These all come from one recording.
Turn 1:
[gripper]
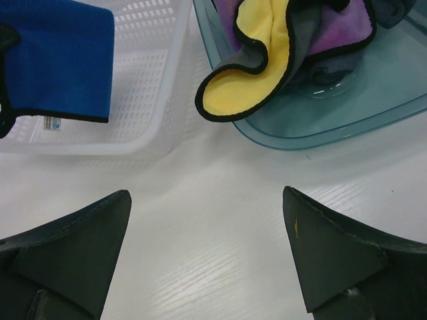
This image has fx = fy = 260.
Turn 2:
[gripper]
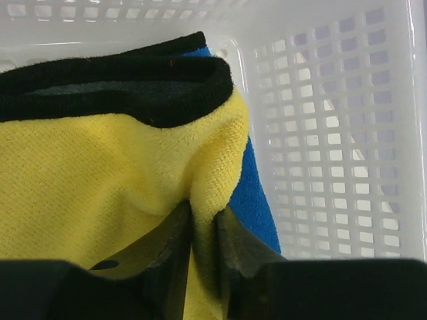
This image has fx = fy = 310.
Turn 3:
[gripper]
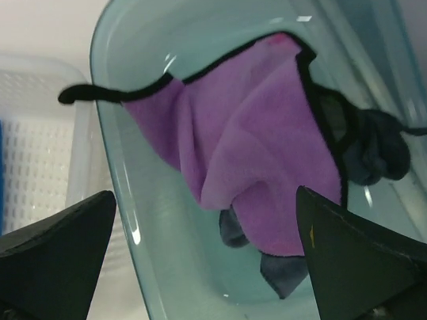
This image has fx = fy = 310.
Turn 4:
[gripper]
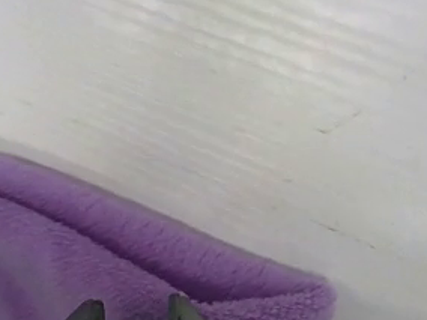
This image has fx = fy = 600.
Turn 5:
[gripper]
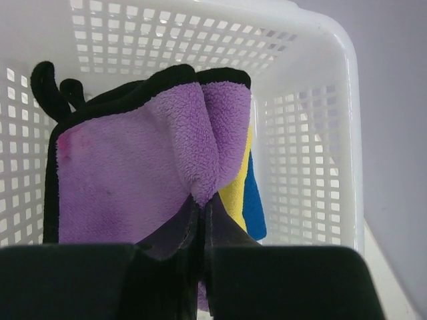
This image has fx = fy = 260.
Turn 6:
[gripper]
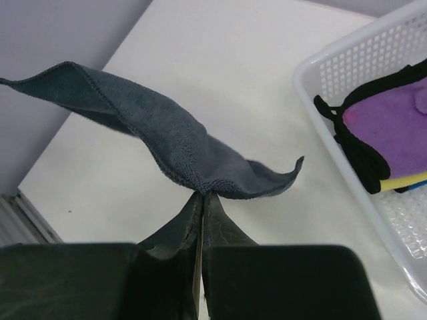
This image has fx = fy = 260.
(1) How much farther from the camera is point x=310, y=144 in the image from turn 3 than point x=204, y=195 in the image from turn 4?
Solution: 74 millimetres
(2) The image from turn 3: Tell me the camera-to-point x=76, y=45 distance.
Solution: about 367 millimetres
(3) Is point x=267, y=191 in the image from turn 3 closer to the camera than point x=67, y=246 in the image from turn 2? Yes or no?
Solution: no
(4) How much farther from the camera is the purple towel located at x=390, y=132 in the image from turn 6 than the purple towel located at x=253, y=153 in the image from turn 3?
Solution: 102 millimetres
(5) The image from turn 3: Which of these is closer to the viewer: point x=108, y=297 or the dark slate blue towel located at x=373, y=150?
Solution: the dark slate blue towel located at x=373, y=150
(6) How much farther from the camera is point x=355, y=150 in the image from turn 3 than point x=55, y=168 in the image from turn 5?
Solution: 83 millimetres
